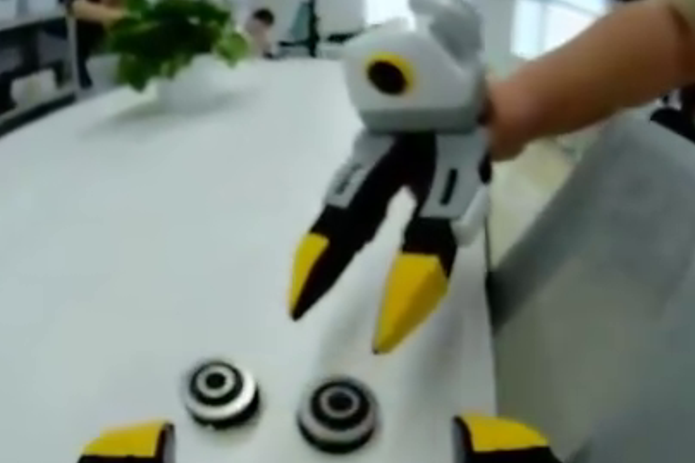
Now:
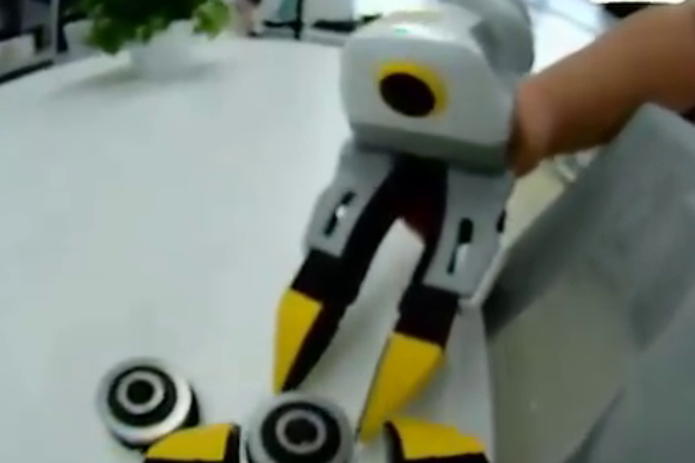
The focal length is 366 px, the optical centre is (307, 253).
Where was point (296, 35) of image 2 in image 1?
[311, 52]
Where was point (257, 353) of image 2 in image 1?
[302, 348]
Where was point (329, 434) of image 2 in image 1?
[361, 403]
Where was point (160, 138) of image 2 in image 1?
[199, 171]
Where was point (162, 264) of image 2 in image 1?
[218, 282]
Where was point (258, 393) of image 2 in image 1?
[306, 378]
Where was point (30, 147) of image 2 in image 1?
[76, 184]
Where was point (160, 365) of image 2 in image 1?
[228, 360]
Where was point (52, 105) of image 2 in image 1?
[89, 143]
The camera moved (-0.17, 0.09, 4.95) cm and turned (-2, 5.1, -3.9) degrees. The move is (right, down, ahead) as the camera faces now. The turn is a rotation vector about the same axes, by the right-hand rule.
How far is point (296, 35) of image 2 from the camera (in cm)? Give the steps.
In image 1: (311, 52)
Lens distortion: too large to triangulate
Depth by eye ~ 179.4 cm
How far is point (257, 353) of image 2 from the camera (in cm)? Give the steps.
In image 1: (302, 348)
Lens distortion: small
Without the rotation = (302, 348) rotated by (2, -5.1, 3.9) degrees = (263, 333)
Shift in y = 333 - 353 = -20 px
Pixels from centre = 333 - 253 = 80 px
Depth = (focal length * move down - pixels from centre * move ahead) / shift = (366 * 0.09 - 80 * 4.95) / (-20) = (32.94 - 396) / (-20) = -363.06 / (-20) = 18.2 cm
